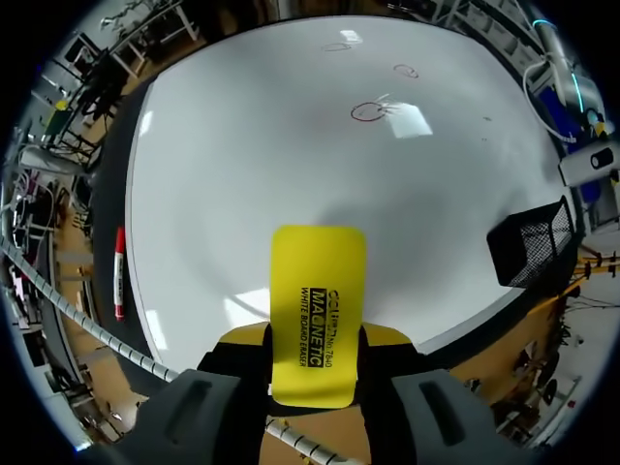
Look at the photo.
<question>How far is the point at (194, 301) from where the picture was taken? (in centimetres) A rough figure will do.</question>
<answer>Roughly 18 centimetres.</answer>
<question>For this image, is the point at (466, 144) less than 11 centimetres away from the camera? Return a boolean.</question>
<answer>false</answer>
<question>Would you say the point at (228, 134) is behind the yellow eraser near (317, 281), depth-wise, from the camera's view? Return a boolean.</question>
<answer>true</answer>
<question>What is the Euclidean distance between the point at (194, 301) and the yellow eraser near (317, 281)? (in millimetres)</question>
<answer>Estimated: 165 millimetres.</answer>
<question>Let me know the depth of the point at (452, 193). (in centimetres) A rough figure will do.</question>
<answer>18 centimetres, roughly.</answer>
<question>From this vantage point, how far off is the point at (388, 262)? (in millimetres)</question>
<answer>Estimated at 179 millimetres.</answer>
